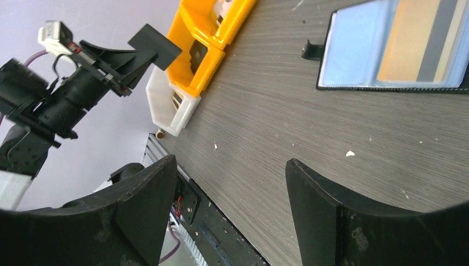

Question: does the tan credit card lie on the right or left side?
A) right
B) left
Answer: A) right

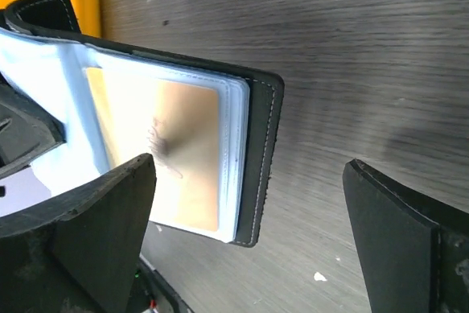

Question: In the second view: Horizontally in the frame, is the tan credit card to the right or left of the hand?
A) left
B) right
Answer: A) left

